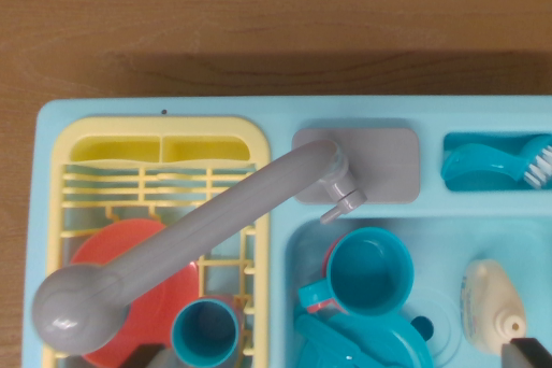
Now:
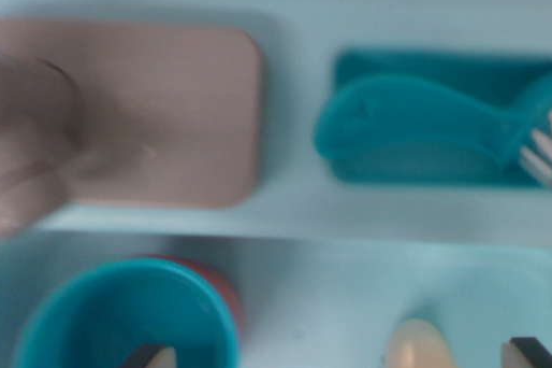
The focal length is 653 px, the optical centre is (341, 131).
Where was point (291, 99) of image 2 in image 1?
[427, 157]
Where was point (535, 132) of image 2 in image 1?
[530, 165]
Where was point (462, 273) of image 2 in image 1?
[497, 236]
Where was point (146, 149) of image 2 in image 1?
[376, 181]
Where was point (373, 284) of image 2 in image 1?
[453, 244]
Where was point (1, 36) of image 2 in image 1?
[315, 138]
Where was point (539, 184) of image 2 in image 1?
[533, 188]
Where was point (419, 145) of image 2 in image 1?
[479, 174]
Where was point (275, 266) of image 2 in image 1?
[404, 238]
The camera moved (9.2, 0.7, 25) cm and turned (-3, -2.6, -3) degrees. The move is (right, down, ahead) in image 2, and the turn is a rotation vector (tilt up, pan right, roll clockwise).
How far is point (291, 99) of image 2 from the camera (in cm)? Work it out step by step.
Same point in image 1: (427, 157)
Lens distortion: small
With the camera's turn undone = (427, 157) rotated by (3, 2.6, 3) degrees = (457, 128)
Shift in x = 457 - 291 = 166 px
Pixels from centre = 457 - 341 = 116 px
Depth = (focal length × move right - pixels from centre × move ahead) / shift = (653 × 9.2 - 116 × 25) / 166 = (6007.6 - 2900) / 166 = 3107.6 / 166 = 18.7 cm
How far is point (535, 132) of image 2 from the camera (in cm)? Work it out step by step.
Same point in image 1: (530, 165)
Lens distortion: small
With the camera's turn undone = (530, 165) rotated by (3, 2.6, 3) degrees = (561, 142)
Shift in x = 561 - 535 = 26 px
Pixels from centre = 561 - 341 = 220 px
Depth = (focal length × move right - pixels from centre × move ahead) / shift = (653 × 9.2 - 220 × 25) / 26 = (6007.6 - 5500) / 26 = 507.6 / 26 = 19.5 cm
